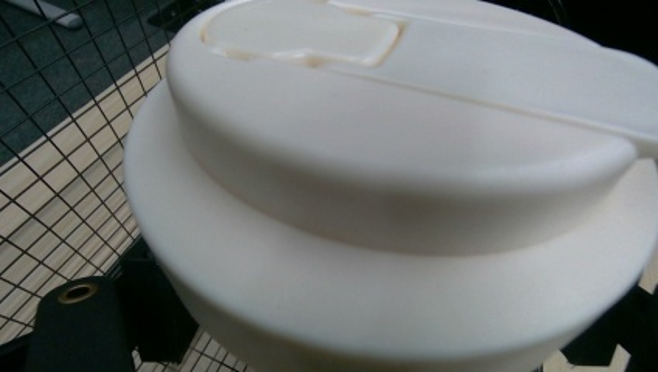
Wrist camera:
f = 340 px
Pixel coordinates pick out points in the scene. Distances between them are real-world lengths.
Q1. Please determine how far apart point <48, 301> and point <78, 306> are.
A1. 0.007 m.

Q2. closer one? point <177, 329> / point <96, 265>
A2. Point <177, 329>.

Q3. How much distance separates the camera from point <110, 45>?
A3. 1.319 m.

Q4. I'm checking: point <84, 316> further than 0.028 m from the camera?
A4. Yes.

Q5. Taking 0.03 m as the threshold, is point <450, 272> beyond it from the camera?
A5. Yes.

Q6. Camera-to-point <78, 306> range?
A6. 0.069 m.

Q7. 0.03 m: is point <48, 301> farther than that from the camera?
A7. Yes.

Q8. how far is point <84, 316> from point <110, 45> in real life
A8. 1.603 m.

